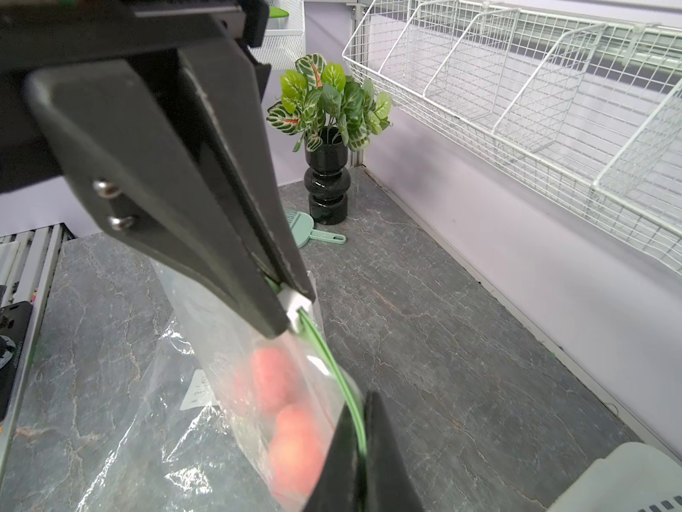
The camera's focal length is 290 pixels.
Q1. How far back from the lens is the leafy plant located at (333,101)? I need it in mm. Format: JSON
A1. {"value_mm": 468}

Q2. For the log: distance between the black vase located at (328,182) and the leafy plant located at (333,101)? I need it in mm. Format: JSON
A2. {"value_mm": 162}

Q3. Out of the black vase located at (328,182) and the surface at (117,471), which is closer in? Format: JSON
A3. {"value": "surface at (117,471)"}

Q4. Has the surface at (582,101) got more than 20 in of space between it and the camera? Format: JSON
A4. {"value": false}

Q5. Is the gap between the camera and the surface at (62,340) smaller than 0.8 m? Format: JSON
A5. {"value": true}

